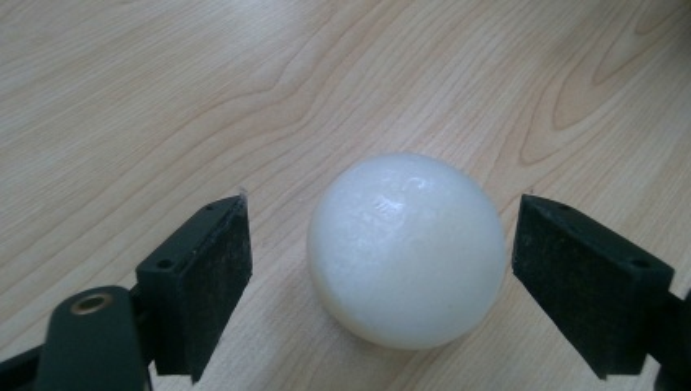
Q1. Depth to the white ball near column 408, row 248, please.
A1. Roughly 10.6 cm.

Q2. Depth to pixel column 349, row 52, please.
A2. Roughly 18.8 cm.

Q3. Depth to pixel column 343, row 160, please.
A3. Roughly 16.2 cm.

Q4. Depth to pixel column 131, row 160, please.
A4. Roughly 16.1 cm.

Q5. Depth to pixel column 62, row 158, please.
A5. Roughly 16.2 cm.

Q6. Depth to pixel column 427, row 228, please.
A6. Roughly 10.9 cm.

